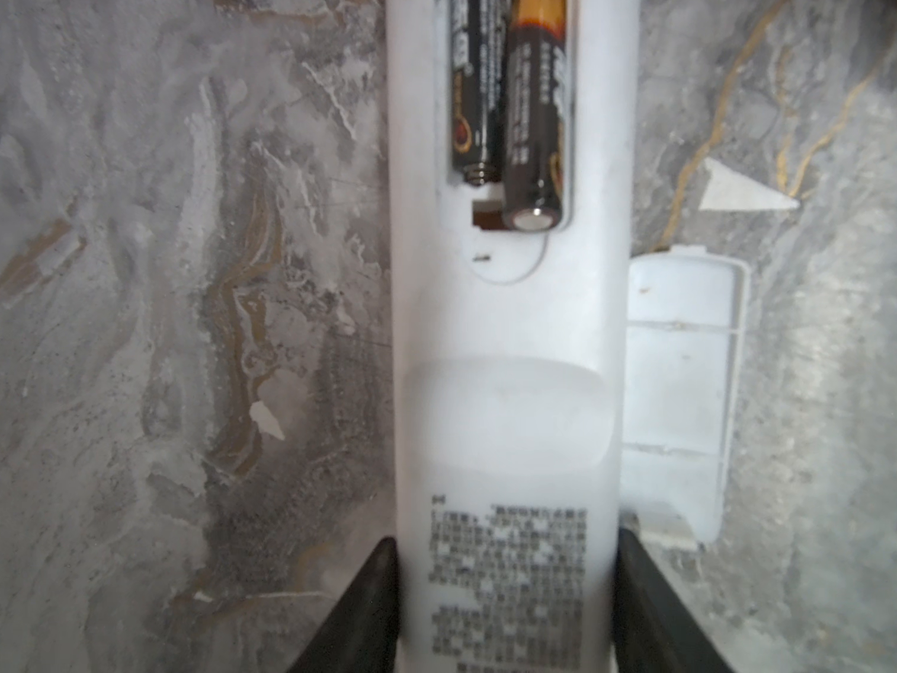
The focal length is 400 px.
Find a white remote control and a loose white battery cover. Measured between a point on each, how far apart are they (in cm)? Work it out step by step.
White remote control: pixel (507, 393), depth ≈ 7.7 cm
Loose white battery cover: pixel (679, 393), depth ≈ 9.0 cm
Offset across the image ≈ 3.9 cm
Depth offset = 9.0 − 7.7 = 1.3 cm
Total distance = √(offset across the image² + depth offset²) = √(3.9² + 1.3²) = 4.1 cm
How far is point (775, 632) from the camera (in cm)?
9.1
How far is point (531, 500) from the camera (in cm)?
7.9
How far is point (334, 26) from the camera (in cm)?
9.9
